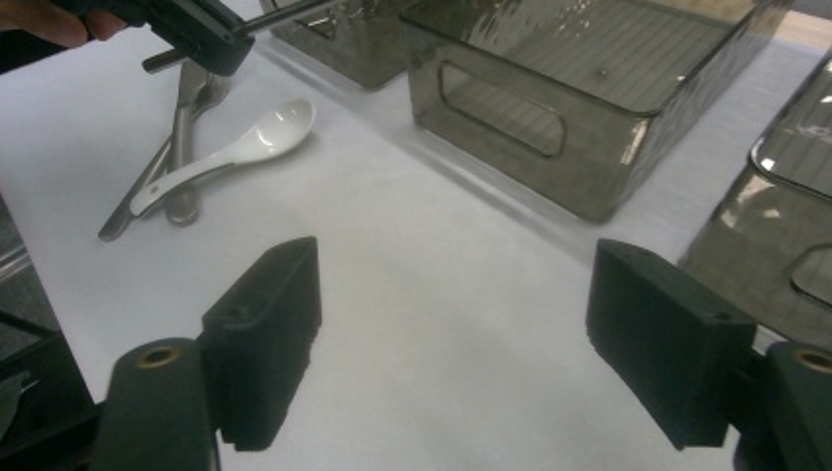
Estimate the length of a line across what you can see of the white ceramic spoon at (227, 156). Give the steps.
True size: about 13.2 cm
Edges: (130, 205), (315, 113)
Size in pixels = sqrt((315 - 130)^2 + (205 - 113)^2) = 207 px
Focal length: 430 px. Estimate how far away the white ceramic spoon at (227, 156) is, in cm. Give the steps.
Depth = focal length * true size / size in pixels = 430 * 13.2 / 207 = 27.4 cm
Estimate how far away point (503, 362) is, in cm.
19.7
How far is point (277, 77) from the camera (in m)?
0.355
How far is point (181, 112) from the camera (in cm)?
31.7
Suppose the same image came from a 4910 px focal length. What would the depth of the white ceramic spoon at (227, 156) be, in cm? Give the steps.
Depth = focal length * true size / size in pixels = 4910 * 13.2 / 207 = 313.1 cm
